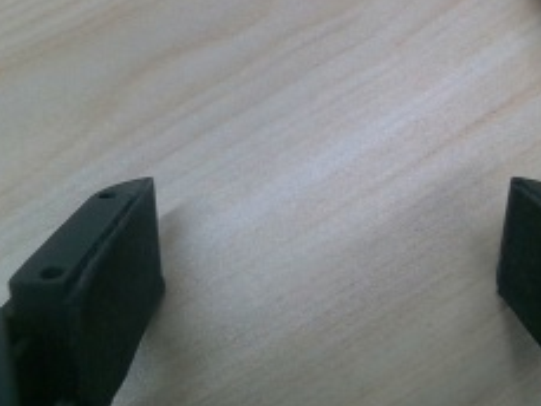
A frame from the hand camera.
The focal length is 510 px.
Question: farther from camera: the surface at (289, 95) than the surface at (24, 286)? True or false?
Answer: true

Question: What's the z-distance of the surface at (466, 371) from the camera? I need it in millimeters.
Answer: The estimated depth of the surface at (466, 371) from the camera is 107 mm.

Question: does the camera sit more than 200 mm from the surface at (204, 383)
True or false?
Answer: false

